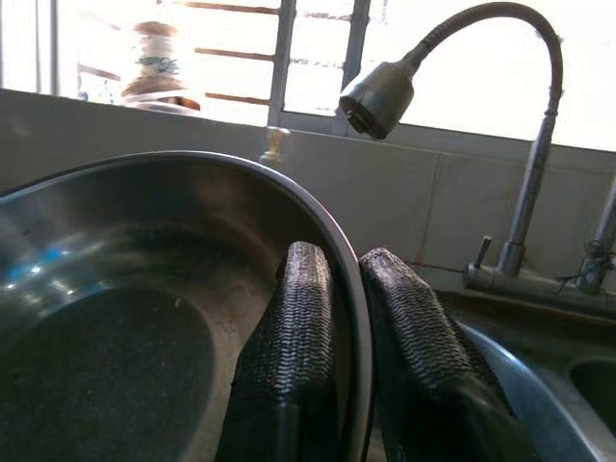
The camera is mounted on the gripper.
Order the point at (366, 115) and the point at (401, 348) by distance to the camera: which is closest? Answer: Looks like the point at (401, 348).
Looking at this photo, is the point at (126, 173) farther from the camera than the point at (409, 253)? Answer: No.
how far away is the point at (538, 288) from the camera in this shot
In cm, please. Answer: I'd estimate 42.2 centimetres.
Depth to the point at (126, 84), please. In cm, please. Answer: The camera is 75.0 centimetres from the point at (126, 84).
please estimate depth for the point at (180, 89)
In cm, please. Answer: Roughly 74.5 centimetres from the viewpoint.
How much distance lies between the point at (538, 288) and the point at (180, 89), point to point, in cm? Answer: Roughly 67.7 centimetres in a straight line.
